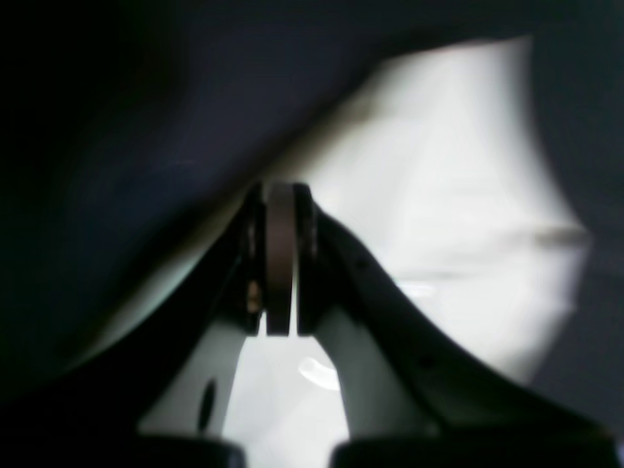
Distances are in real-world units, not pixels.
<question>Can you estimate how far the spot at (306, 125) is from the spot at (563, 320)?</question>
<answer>27.6 cm or so.</answer>
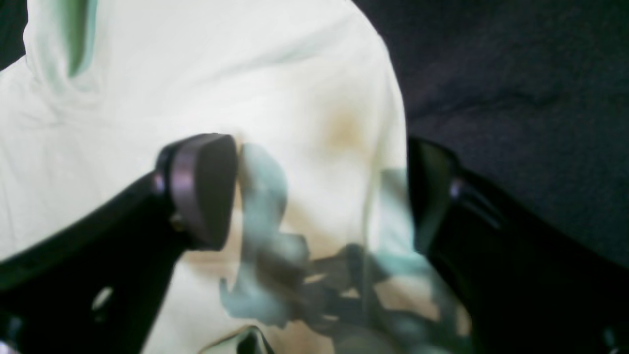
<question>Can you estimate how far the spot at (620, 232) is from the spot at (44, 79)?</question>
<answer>27.1 cm or so.</answer>
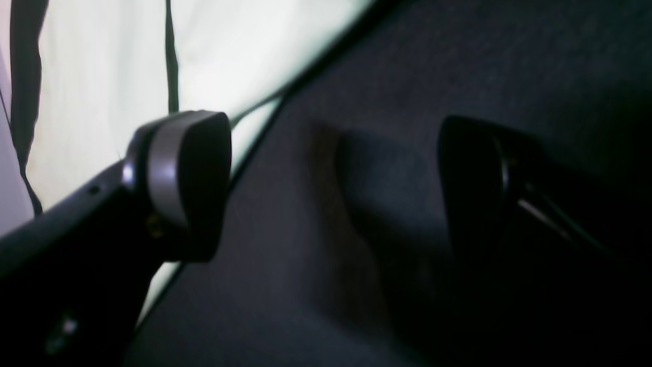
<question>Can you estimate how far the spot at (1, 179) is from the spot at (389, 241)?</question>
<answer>82.1 cm or so.</answer>
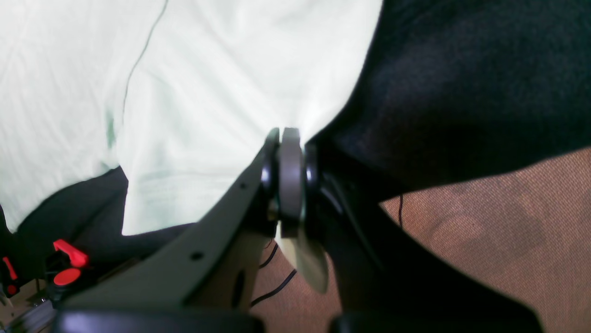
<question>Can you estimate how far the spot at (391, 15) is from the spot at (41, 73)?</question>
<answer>25.7 cm or so.</answer>
